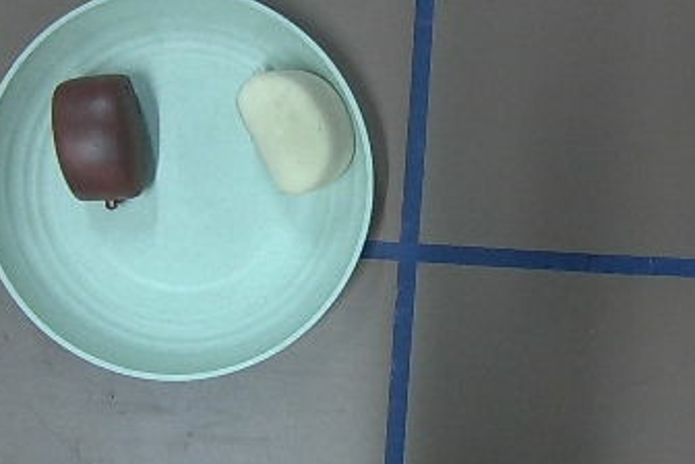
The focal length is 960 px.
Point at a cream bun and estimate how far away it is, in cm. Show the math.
Position in the image: (296, 131)
Endpoints: (274, 69), (328, 185)
Apparent size = sqrt((328 - 274)^2 + (185 - 69)^2) = 128 px
Physical size: about 6.3 cm
Distance = focal length * physical size / apparent size = 960 * 6.3 / 128 = 47.2 cm
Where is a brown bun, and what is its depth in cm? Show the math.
Position in the image: (104, 135)
Endpoints: (89, 75), (115, 207)
Apparent size = sqrt((115 - 89)^2 + (207 - 75)^2) = 135 px
Physical size: about 6.7 cm
Distance = focal length * physical size / apparent size = 960 * 6.7 / 135 = 47.6 cm
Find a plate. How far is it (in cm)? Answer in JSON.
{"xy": [174, 299], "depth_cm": 50.8}
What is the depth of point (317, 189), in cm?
50.5
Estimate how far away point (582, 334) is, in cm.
51.8
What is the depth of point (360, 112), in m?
0.513
